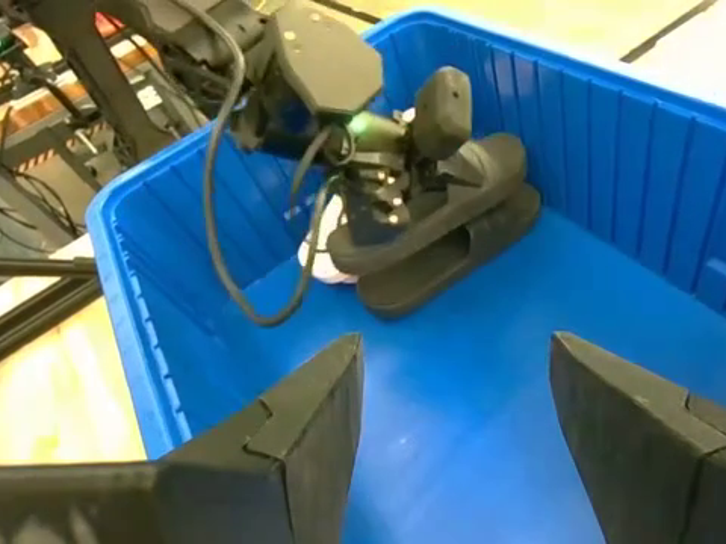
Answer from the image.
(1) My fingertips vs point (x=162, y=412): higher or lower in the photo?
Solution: Higher.
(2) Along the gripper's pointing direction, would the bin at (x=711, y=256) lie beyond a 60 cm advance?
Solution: No.
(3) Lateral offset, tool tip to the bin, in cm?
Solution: right by 24.1
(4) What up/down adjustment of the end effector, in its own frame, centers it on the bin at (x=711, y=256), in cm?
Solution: down by 8.2
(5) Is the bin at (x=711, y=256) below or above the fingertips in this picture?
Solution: Above.
